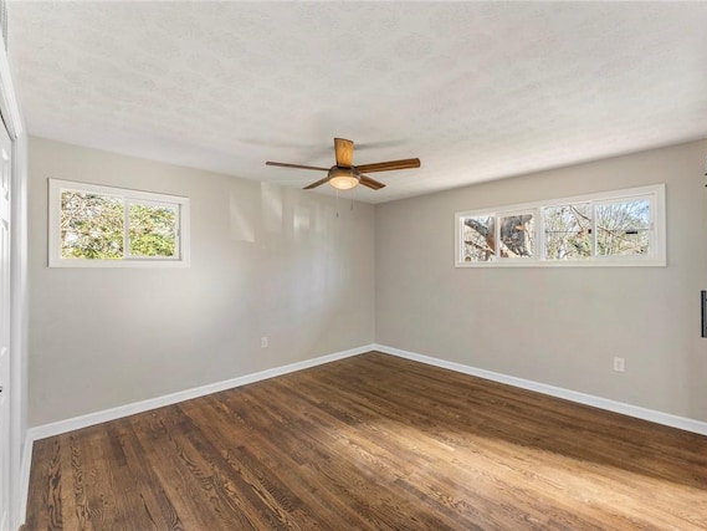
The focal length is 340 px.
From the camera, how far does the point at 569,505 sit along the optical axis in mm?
1963

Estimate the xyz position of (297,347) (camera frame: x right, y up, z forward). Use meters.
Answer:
(-0.75, -1.10, 4.62)

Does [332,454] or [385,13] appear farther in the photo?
[332,454]

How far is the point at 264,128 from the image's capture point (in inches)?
103

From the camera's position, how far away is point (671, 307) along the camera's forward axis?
2.91 m

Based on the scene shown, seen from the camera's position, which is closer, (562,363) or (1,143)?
(1,143)

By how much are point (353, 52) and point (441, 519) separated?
2.51 meters

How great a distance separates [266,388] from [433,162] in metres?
3.05

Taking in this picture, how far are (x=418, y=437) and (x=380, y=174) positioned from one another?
269 centimetres

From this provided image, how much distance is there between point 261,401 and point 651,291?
3.85 m

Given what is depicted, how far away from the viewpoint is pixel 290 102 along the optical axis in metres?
2.20

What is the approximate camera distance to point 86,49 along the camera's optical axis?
66.6 inches

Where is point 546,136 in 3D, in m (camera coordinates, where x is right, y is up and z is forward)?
(1.55, 1.04, 2.71)

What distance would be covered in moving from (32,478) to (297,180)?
3401 millimetres

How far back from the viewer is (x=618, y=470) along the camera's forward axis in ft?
7.47

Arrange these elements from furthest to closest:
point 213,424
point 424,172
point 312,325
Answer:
1. point 312,325
2. point 424,172
3. point 213,424

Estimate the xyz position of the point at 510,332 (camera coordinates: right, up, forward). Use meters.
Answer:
(1.84, -0.79, 3.97)

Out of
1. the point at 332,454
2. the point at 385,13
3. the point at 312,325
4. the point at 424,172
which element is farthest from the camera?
the point at 312,325

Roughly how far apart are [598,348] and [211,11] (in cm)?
401

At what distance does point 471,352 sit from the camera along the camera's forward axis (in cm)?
434

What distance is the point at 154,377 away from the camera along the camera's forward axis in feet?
11.2

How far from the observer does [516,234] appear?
402 cm
